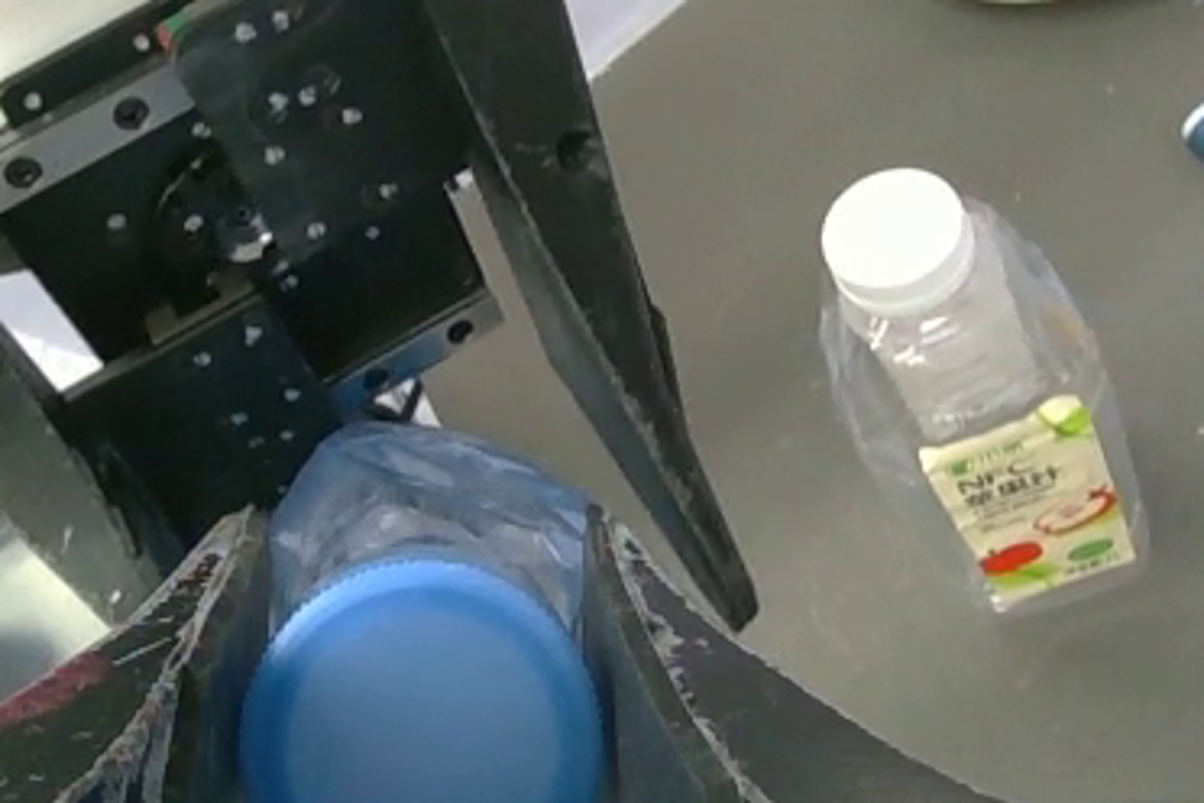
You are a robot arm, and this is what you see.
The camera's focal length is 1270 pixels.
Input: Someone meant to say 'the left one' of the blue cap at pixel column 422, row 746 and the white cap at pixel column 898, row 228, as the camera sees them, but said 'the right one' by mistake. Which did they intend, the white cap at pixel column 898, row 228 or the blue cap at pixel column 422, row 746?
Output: the blue cap
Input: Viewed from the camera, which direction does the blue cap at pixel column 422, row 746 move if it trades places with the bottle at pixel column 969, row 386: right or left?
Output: right
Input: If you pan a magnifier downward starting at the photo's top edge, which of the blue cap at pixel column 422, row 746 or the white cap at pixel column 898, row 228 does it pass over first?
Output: the white cap
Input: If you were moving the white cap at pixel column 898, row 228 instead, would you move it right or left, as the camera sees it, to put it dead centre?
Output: left
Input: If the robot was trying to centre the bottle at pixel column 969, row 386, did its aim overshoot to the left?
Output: yes
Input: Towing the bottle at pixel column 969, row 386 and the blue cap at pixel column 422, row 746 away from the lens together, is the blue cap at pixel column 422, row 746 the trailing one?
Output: yes
